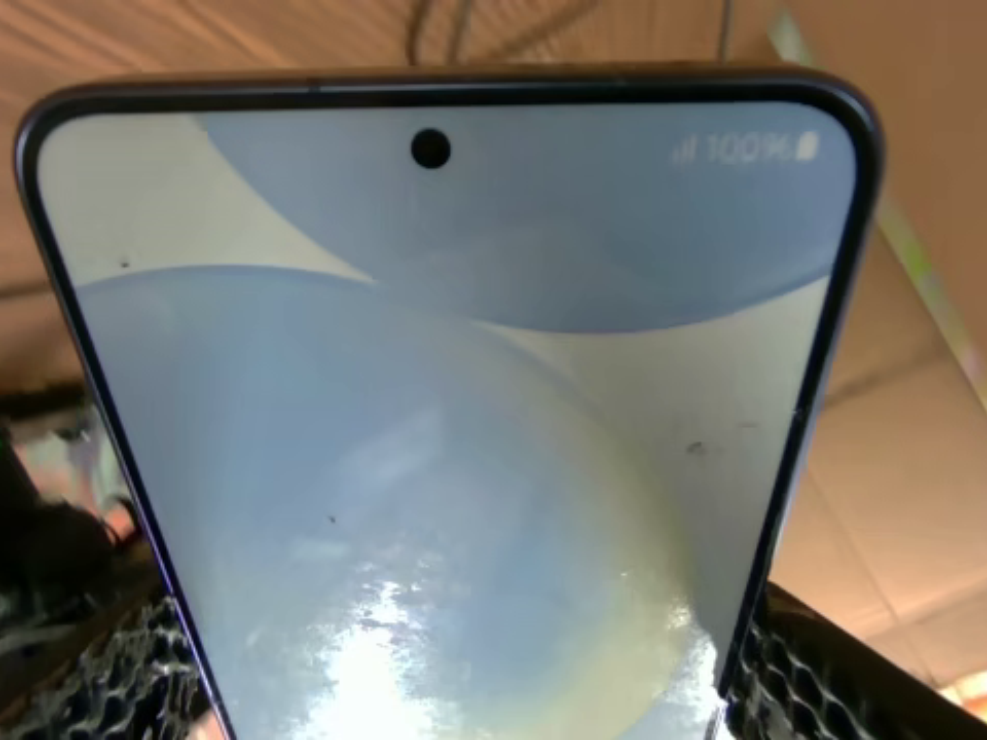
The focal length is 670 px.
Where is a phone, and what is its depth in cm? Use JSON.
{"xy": [455, 290], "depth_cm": 6.4}
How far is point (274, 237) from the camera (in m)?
0.062
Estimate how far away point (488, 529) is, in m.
0.078
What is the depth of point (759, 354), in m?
0.066
